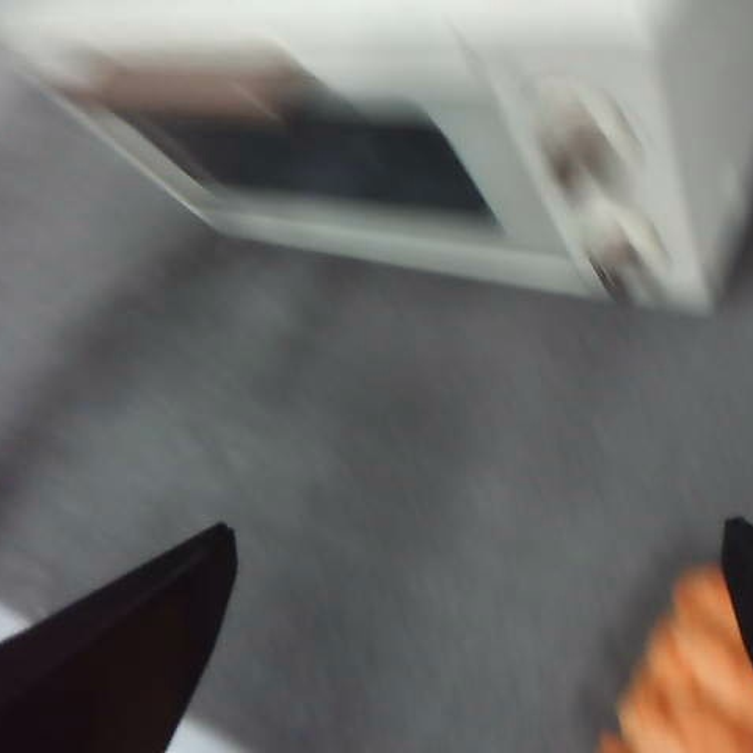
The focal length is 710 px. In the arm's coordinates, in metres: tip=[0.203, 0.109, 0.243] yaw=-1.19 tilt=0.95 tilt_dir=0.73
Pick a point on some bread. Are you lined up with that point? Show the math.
Bread: pixel (692, 678)
Where the gripper would land, going straight down: (680, 664)
Offset right in the image ~ 0.004 m
Offset up in the image ~ -0.005 m
Image right, in the arm's axes = (cos(yaw), sin(yaw)) = (cos(-1.19), sin(-1.19)) = (0.372, -0.928)
Image up, in the arm's axes = (-sin(yaw), cos(yaw)) = (0.928, 0.372)
Move = offset right * image right + offset up * image up = 0.004 * (0.372, -0.928) + (-0.005) * (0.928, 0.372) = (-0.003, -0.006) m
Target = tip + move = (0.203, 0.109) + (-0.003, -0.006) = (0.200, 0.103) m
Distance to move = sqrt((-0.003)**2 + (-0.006)**2) = 0.007 m
Lined up (within 0.02 m)? 0.007 < 0.02, so yes
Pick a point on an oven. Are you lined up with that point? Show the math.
Oven: pixel (435, 141)
Where the gripper would land, going straight down: (680, 664)
Offset right in the image ~ -0.058 m
Offset up in the image ~ 0.195 m
Image right, in the arm's axes = (cos(yaw), sin(yaw)) = (cos(-1.19), sin(-1.19)) = (0.372, -0.928)
Image up, in the arm's axes = (-sin(yaw), cos(yaw)) = (0.928, 0.372)
Move = offset right * image right + offset up * image up = -0.058 * (0.372, -0.928) + 0.195 * (0.928, 0.372) = (0.159, 0.126) m
Target = tip + move = (0.203, 0.109) + (0.159, 0.126) = (0.362, 0.235) m
Distance to move = sqrt(0.159**2 + 0.126**2) = 0.203 m
Lined up (within 0.02 m)? 0.203 >= 0.02, so no
